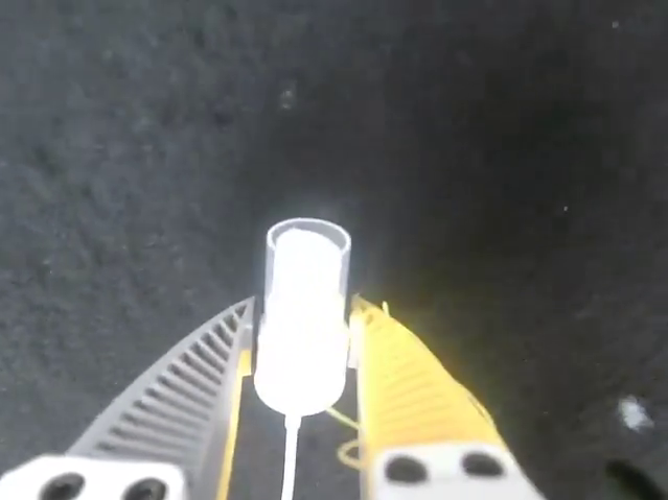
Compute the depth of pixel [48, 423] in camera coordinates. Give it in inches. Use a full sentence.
The camera sees pixel [48, 423] at a depth of 6.3in.
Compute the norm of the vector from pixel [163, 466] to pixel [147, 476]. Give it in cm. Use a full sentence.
The distance from pixel [163, 466] to pixel [147, 476] is 0.4cm.
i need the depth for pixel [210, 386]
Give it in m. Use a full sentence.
Pixel [210, 386] sits 0.096m from the camera.
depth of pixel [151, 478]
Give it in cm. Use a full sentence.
The range from the camera to pixel [151, 478] is 7.0cm.
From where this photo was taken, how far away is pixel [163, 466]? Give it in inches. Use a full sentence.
The camera is separated from pixel [163, 466] by 2.9in.
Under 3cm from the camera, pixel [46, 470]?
No
